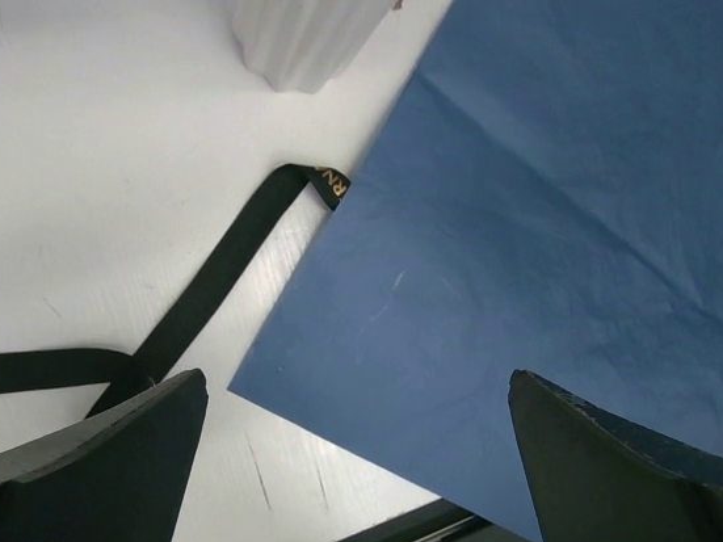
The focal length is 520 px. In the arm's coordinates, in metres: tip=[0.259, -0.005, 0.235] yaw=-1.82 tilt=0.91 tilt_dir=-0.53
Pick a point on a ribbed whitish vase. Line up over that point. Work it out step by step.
Ribbed whitish vase: pixel (298, 42)
Going straight down, the gripper lands at: (257, 341)
Error right in the image ≈ 0.014 m
Error up in the image ≈ 0.169 m
Image right, in the arm's axes = (cos(yaw), sin(yaw)) = (cos(-1.82), sin(-1.82)) = (-0.247, -0.969)
Image up, in the arm's axes = (-sin(yaw), cos(yaw)) = (0.969, -0.247)
Move = error right × image right + error up × image up = 0.014 × (-0.247, -0.969) + 0.169 × (0.969, -0.247) = (0.160, -0.055) m
New position = tip + move = (0.259, -0.005) + (0.160, -0.055) = (0.419, -0.060) m
Distance to move = √(0.160² + (-0.055)²) = 0.169 m
Lined up before the move (within 0.02 m)? 0.169 ≥ 0.02, so no
